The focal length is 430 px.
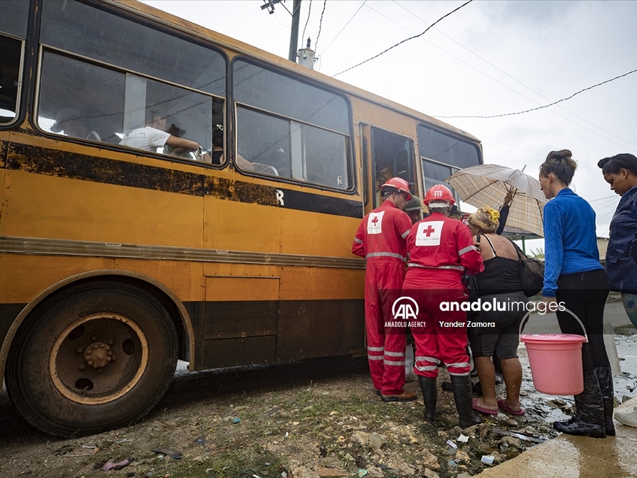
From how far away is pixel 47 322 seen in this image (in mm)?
2841

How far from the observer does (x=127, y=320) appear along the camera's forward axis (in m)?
3.12

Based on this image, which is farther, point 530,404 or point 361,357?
point 361,357

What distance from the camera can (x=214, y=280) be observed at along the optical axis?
3.50 metres

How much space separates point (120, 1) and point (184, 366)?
428cm

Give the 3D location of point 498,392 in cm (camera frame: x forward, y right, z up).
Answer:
(436, 185, -157)

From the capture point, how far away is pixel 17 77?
288 cm

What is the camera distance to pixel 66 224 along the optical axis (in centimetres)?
290

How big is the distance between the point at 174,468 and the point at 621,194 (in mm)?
3637

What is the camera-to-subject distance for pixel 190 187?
3455mm

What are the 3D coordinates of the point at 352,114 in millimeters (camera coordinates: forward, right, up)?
(4742, 375, 1385)

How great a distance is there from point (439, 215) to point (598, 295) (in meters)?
1.30

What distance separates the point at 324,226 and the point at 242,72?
5.35ft

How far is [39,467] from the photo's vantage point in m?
2.50

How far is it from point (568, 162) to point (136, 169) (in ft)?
10.8

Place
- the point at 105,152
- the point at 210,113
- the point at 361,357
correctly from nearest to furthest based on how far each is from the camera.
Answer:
1. the point at 105,152
2. the point at 210,113
3. the point at 361,357

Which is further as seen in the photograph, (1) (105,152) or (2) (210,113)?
(2) (210,113)

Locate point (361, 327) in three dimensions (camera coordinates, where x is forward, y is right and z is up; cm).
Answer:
(448, 45, -93)

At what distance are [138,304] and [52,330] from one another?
55cm

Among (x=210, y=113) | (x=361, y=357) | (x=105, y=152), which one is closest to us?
(x=105, y=152)

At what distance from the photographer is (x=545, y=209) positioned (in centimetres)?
316

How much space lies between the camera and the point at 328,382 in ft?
14.9
